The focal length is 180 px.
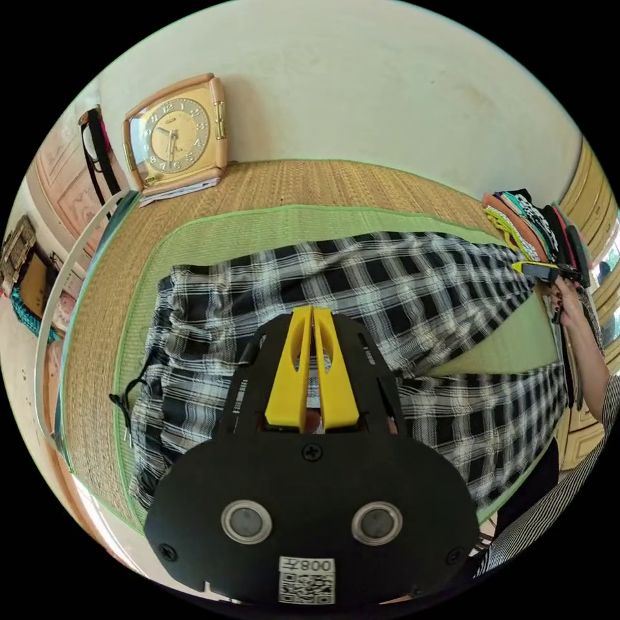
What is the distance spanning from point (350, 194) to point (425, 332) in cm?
36.8

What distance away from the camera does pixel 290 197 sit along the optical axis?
366 mm

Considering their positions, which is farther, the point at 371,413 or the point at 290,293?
the point at 290,293

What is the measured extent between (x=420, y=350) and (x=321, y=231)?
0.265 meters

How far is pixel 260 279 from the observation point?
10.25 inches

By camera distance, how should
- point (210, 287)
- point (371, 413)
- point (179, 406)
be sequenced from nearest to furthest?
point (371, 413) → point (179, 406) → point (210, 287)

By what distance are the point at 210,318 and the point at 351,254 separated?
0.796 feet

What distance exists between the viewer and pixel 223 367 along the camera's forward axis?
0.663ft

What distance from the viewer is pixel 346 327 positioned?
10.3 centimetres

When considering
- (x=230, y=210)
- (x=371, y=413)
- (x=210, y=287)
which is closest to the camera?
(x=371, y=413)

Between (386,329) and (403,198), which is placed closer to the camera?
(386,329)

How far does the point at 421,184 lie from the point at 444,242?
0.345 meters

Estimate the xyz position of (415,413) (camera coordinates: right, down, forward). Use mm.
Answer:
(132, 124, 191)

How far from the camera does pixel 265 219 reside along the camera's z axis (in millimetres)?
332

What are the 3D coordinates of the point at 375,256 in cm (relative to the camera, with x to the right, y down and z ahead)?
(11.1, -10.4, 29.7)

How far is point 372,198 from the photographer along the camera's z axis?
0.391m

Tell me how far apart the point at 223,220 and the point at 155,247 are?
0.565ft

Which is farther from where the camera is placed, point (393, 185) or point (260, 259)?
point (393, 185)

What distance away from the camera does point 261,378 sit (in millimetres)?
75

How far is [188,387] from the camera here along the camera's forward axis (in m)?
0.185

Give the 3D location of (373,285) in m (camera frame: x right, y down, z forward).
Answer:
(0.097, -0.048, 0.275)

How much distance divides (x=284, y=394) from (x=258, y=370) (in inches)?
0.69

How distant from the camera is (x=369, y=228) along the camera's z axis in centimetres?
33.6
